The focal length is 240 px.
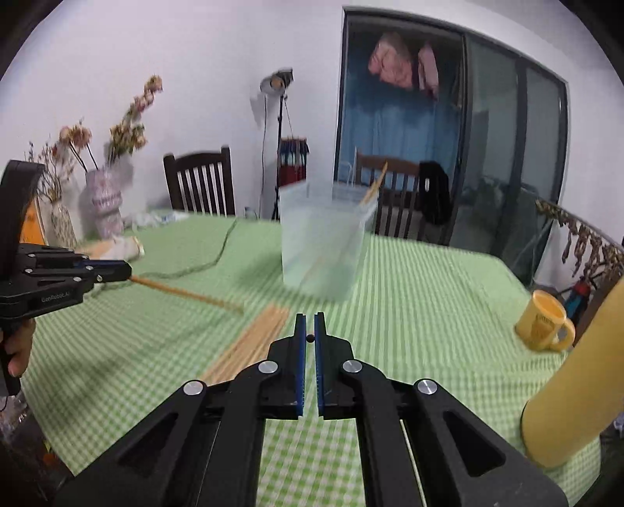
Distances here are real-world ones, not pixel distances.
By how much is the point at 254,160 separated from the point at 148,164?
1007 mm

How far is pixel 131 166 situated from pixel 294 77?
1435mm

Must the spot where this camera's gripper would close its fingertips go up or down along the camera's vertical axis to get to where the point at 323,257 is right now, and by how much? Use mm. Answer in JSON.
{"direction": "up", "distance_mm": 39}

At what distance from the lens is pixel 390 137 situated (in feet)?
8.73

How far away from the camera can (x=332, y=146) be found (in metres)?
1.78

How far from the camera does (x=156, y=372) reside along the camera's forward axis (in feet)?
0.80

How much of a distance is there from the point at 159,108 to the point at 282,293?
3.328ft

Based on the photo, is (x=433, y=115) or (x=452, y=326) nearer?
(x=452, y=326)

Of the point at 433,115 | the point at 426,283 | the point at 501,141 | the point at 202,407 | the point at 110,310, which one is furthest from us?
the point at 433,115

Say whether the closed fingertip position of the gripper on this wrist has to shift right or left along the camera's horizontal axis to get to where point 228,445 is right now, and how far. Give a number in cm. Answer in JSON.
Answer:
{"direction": "left", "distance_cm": 2.1}

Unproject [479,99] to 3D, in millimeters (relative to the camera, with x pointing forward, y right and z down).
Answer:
(1315, 1448, -1354)

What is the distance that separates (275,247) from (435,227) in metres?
0.84

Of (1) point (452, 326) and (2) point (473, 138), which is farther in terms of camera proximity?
(2) point (473, 138)

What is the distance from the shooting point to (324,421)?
0.22m

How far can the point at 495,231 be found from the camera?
178.5 cm

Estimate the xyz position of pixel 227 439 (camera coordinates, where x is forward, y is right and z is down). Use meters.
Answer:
(0.047, -0.021, 0.047)

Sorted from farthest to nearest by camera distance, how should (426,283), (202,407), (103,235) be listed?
(103,235)
(426,283)
(202,407)

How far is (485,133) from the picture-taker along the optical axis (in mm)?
1443

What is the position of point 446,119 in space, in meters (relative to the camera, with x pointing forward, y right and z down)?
(2.236, 1.682, -1.714)

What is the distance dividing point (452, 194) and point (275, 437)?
7.230 feet

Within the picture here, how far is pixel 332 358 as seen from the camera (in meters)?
0.09

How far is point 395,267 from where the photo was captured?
1.732ft

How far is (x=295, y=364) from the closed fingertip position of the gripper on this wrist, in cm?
4.5

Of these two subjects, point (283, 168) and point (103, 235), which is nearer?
point (103, 235)

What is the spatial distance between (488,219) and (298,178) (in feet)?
5.77

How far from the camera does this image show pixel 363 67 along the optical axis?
2.21 m

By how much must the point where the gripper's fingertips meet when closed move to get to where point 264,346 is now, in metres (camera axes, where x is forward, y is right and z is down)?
(0.180, -0.063, 0.083)
